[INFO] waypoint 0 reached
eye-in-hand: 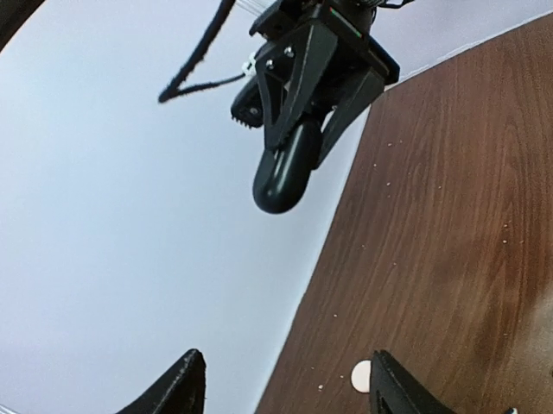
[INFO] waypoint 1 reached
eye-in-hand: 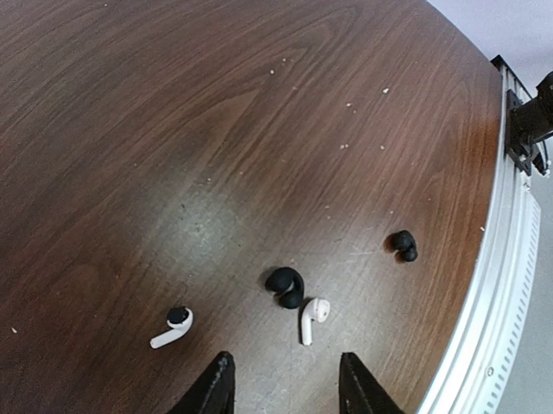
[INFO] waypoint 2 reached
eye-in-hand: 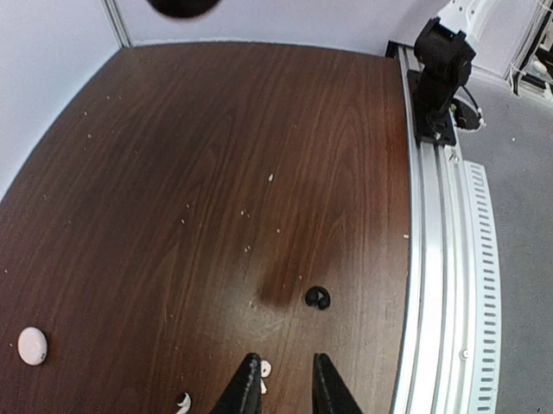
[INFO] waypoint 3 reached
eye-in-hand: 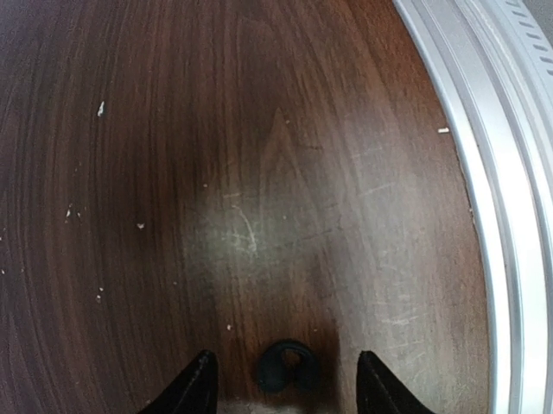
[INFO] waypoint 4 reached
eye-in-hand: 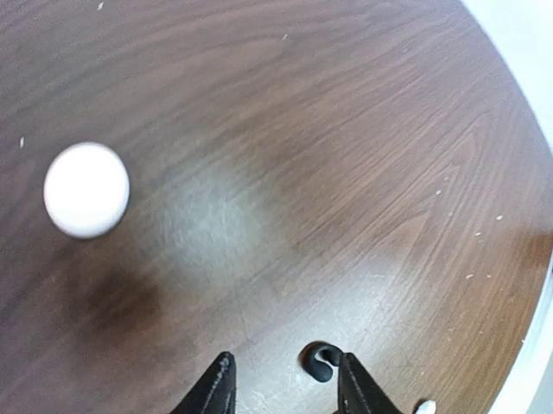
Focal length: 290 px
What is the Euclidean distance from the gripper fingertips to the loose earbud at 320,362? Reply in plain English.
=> The gap between the jaw tips and the loose earbud at 320,362 is about 90 mm.
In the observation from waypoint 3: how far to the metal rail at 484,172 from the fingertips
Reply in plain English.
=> The Euclidean distance from the gripper fingertips to the metal rail at 484,172 is 127 mm.
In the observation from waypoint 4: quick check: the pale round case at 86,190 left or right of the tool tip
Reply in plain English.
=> To reach the pale round case at 86,190, the hand has to go left.
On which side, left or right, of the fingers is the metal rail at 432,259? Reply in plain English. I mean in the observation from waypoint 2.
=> With respect to the fingers, the metal rail at 432,259 is located on the right.
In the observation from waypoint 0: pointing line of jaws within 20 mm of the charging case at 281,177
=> No
